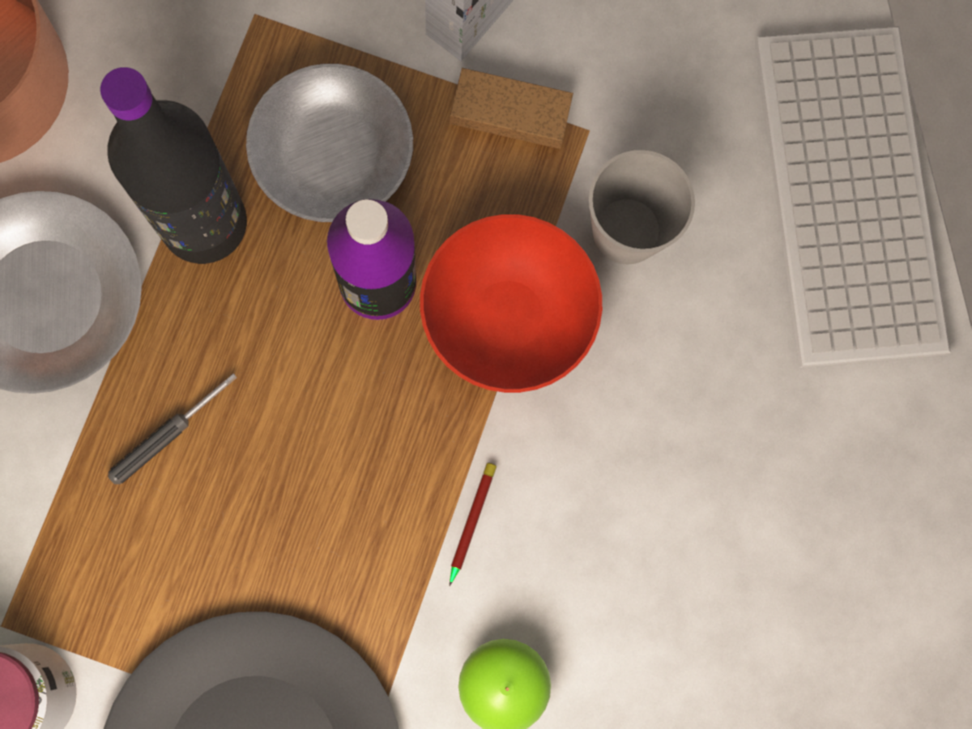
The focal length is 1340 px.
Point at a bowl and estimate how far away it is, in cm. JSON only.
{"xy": [328, 141], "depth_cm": 117.6}
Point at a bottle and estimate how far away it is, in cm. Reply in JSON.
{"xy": [373, 258], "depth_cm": 100.3}
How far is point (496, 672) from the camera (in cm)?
103.9
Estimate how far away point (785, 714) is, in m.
1.106
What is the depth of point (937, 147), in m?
2.005
